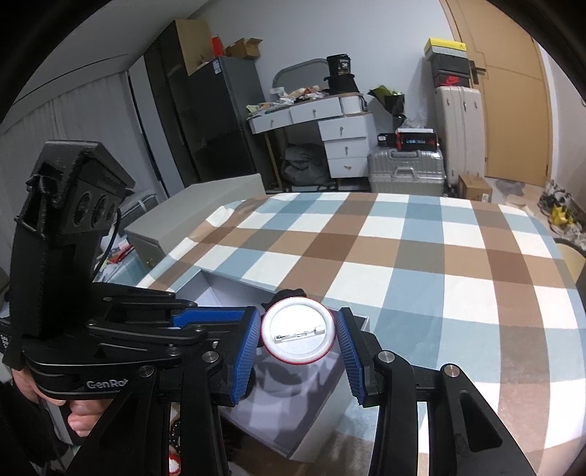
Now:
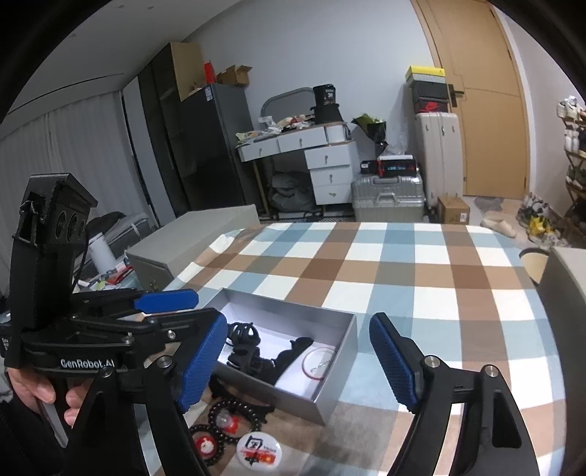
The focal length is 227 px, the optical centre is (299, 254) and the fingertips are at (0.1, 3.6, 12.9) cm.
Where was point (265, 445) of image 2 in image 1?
out of view
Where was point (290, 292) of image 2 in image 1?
[289, 273]
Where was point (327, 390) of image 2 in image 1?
[324, 419]
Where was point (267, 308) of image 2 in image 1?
[254, 298]
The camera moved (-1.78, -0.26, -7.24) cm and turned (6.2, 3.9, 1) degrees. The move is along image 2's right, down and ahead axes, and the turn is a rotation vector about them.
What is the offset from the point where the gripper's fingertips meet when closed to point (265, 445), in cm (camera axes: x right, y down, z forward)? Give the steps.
Match in image 1: out of view, so can't triangulate
Depth by eye ~ 14.5 cm
Right of the camera ~ -3.1 cm
Down from the camera ~ 16.9 cm
From the fingertips = (right, down, depth) - fingertips = (-3.1, 16.9, 14.5) - (0.1, 3.6, 12.9) = (-3.2, 13.3, 1.6) cm
Between the fingers? no
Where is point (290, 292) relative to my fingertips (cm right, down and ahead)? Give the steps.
Match in image 1: (289, 273)
Lens distortion: small
With the camera's turn undone = (289, 273) rotated by (-6.2, -3.9, -1) degrees = (274, 299)
Disparity in x = 274 - 290 = -16 px
Pixels from centre = 274 - 299 = -25 px
Depth = (focal length * move right - pixels from centre * move ahead) / disparity = (227 * (-1.78) - (-25) * (-7.24)) / (-16) = (-404.06 - 181) / (-16) = -585.06 / (-16) = 36.6 cm
Right of the camera = (x - centre x) * depth / focal length = (290 - 299) * 36.6 / 227 = -1.5 cm
Down from the camera = (y - centre y) * depth / focal length = (292 - 254) * 36.6 / 227 = 6.1 cm
From the fingertips = (right, down, depth) - fingertips = (-1.5, 6.1, 36.6) - (0.1, 3.6, 12.9) = (-1.6, 2.5, 23.7) cm
Between the fingers? no
